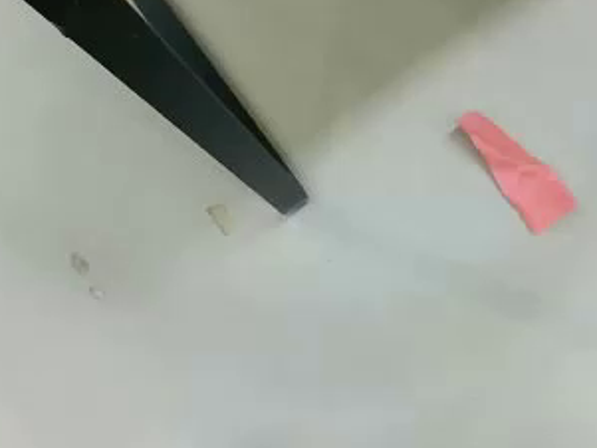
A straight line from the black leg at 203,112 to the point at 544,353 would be 0.141 metres long.
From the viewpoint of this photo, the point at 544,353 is 0.226 metres away.
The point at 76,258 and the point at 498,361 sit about 0.162 metres from each other.
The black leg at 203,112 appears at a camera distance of 0.156 metres.
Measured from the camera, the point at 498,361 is 0.229 metres away.
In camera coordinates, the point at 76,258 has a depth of 0.272 metres.
